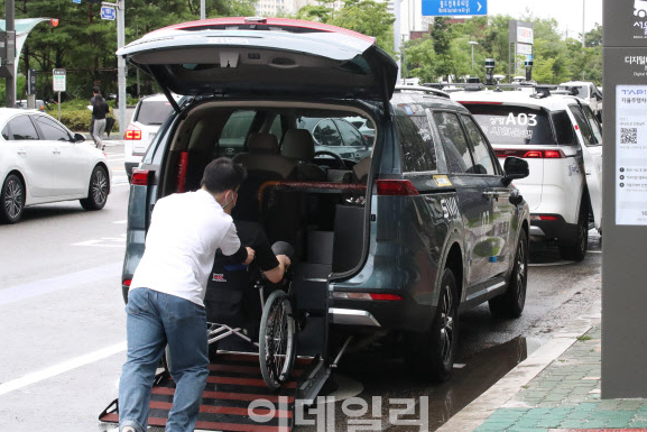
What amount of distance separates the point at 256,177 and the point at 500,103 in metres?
5.31

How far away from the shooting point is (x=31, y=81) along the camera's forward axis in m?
42.2

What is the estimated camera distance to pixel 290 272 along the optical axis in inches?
271

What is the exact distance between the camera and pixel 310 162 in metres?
8.06

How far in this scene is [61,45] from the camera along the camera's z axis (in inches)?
2227

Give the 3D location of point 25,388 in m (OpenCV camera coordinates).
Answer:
(-1.91, 1.11, 6.86)

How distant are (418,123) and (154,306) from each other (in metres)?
2.57

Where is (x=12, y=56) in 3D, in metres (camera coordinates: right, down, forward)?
(-8.35, -4.28, 28.76)

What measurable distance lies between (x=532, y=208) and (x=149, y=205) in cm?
632

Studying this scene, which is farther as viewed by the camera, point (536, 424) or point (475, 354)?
point (475, 354)

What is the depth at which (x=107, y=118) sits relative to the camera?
3808cm

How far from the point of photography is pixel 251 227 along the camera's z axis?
20.2ft

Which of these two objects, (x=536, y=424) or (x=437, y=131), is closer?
(x=536, y=424)

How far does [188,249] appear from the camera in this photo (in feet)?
17.9

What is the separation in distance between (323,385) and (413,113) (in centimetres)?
188

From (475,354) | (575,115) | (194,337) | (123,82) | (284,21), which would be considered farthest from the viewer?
(123,82)

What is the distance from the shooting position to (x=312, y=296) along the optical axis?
6.86 meters

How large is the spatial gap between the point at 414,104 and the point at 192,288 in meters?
2.50

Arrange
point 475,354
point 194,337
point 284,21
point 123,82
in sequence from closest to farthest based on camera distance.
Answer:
point 194,337 < point 284,21 < point 475,354 < point 123,82

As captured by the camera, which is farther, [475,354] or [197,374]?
[475,354]

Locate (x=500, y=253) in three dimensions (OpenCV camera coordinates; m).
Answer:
(1.43, 0.30, 8.61)

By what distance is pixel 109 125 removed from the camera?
39838 mm

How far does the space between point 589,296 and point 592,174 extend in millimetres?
2500
